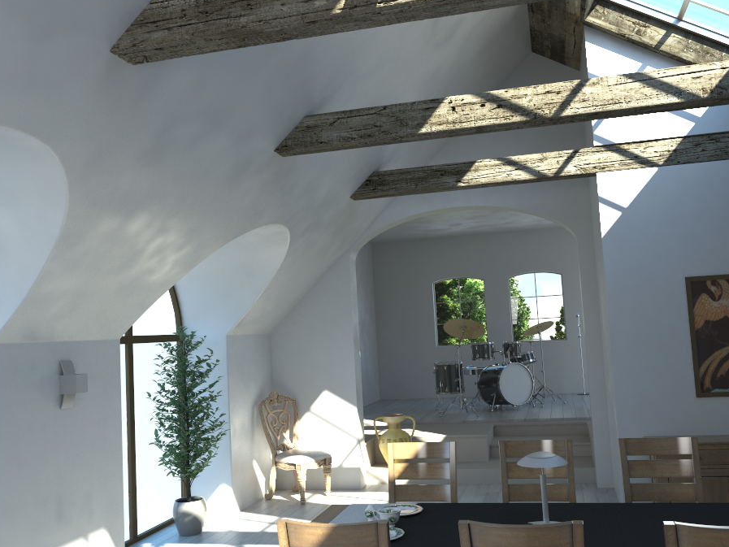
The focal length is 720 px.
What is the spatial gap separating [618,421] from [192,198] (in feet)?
13.5

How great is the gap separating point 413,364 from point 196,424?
6.94m

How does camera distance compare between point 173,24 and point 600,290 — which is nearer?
point 173,24

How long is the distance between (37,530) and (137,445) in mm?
2056

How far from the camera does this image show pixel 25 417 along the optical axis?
15.2 feet

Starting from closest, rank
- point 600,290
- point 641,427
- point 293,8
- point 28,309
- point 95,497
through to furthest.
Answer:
point 293,8, point 28,309, point 95,497, point 641,427, point 600,290

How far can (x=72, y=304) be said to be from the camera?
4.75 metres

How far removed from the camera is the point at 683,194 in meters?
6.32

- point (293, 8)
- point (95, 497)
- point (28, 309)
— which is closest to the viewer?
point (293, 8)

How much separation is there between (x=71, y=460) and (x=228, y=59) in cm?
295

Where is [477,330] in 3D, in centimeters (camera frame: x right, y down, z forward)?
(168, 84, 1067)

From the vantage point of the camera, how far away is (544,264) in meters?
12.9

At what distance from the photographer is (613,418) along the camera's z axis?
22.4 feet

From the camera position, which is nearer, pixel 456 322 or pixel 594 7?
pixel 594 7

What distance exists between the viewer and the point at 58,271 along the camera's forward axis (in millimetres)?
4339

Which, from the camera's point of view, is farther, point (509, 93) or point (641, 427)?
point (641, 427)

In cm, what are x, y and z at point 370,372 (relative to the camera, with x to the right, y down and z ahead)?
(10, 177, 1292)

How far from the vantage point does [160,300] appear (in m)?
7.27

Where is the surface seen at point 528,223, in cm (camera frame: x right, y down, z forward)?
(276, -85, 1206)

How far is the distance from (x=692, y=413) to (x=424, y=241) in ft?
25.2

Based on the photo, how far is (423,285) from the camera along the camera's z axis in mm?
13392

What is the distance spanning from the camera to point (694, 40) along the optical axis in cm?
628

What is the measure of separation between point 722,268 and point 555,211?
2.03 m
